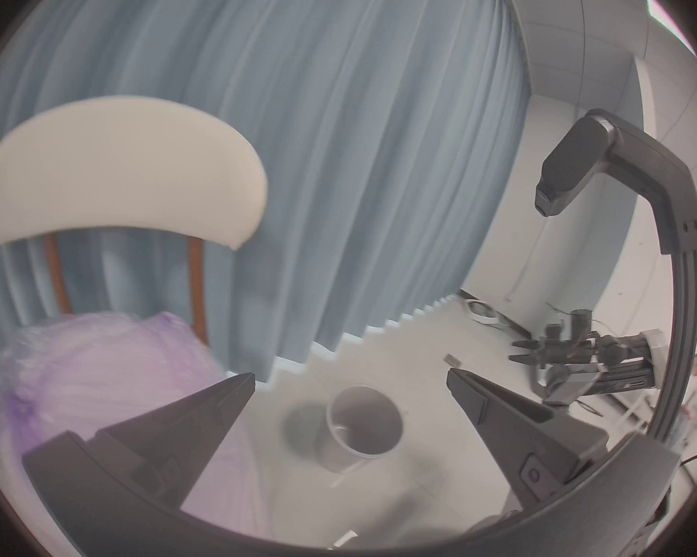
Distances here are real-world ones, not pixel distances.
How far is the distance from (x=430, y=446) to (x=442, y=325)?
41.09 inches

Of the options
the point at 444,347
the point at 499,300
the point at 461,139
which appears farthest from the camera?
the point at 499,300

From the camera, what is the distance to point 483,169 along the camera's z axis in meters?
1.178

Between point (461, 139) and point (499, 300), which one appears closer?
point (461, 139)

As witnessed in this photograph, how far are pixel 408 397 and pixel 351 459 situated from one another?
1.705ft

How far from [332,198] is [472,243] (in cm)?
169.1

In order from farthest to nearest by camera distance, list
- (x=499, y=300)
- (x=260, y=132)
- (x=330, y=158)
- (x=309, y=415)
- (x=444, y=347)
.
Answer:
(x=499, y=300) > (x=444, y=347) > (x=309, y=415) > (x=330, y=158) > (x=260, y=132)

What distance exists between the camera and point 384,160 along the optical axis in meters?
0.630

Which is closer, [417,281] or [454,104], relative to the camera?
[454,104]

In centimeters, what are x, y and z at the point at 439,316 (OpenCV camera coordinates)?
(78.9, 33.2, 168.5)

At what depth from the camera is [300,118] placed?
1.185 ft

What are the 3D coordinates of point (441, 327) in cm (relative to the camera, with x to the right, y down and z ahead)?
(73.2, 38.9, 151.9)

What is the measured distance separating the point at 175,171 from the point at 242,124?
25.7cm

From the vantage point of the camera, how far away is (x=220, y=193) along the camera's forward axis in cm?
22.2

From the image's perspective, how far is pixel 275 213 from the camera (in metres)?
0.423

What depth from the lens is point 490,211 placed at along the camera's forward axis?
5.606ft

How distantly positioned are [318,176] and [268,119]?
19.9 centimetres

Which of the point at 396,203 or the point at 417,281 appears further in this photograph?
the point at 417,281

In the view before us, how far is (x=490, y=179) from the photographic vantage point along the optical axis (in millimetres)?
1378

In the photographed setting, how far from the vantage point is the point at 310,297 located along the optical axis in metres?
0.667

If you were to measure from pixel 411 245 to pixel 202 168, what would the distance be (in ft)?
3.130

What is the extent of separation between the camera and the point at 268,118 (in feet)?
1.170

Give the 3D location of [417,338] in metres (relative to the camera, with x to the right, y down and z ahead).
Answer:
(0.455, 0.399, 1.297)
